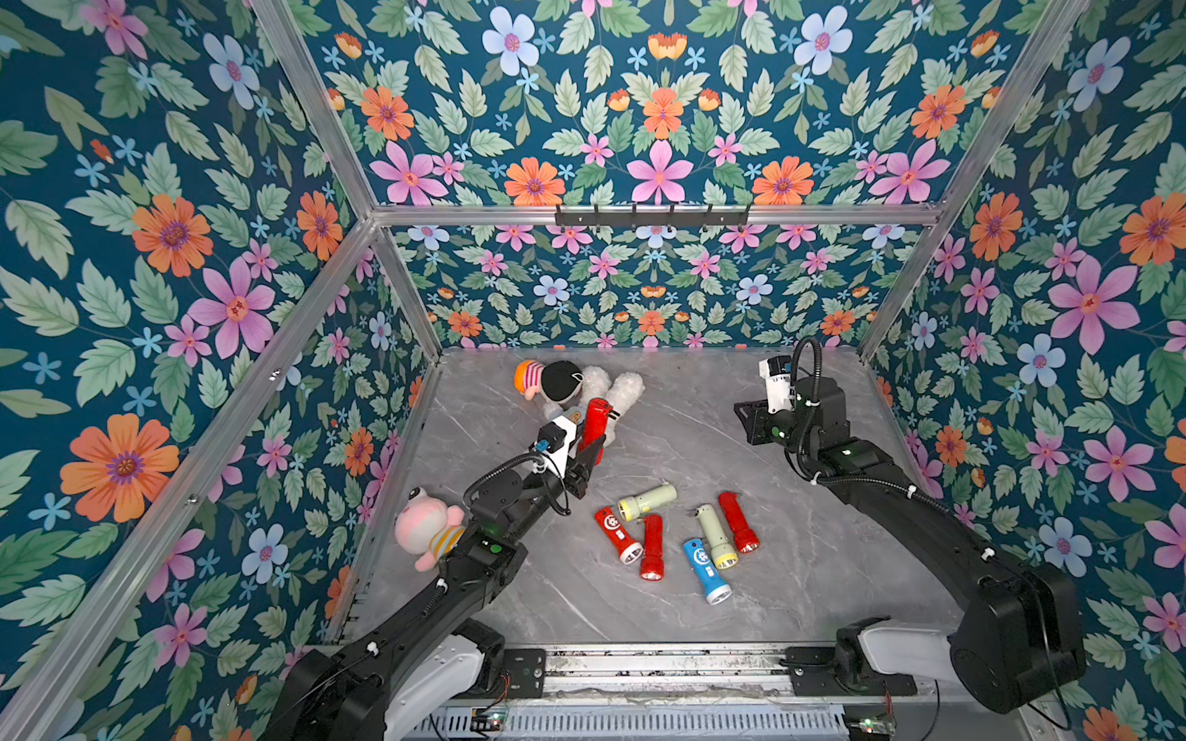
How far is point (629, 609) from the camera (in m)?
0.821
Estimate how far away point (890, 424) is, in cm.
113.7
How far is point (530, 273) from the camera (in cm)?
108.2
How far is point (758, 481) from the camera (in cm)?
97.6
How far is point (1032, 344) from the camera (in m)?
0.767
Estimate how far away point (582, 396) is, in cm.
107.5
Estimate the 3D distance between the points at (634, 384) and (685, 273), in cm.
30.2
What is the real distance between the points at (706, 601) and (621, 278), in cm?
72.6
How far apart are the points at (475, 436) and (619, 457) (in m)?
0.343
